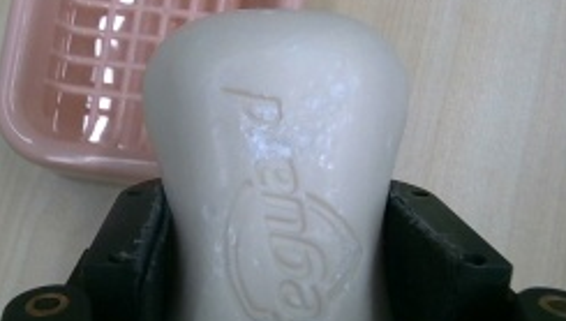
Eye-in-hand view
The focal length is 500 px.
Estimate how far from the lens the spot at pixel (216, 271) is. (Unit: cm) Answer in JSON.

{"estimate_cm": 7.1}

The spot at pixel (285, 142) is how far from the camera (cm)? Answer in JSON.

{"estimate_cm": 7.4}

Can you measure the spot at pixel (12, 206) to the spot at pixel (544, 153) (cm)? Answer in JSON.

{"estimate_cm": 18.2}

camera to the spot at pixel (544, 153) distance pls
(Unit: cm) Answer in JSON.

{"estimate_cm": 17.9}

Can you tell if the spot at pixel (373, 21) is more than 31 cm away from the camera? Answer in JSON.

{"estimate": false}

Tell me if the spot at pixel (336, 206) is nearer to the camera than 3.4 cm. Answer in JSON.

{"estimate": false}

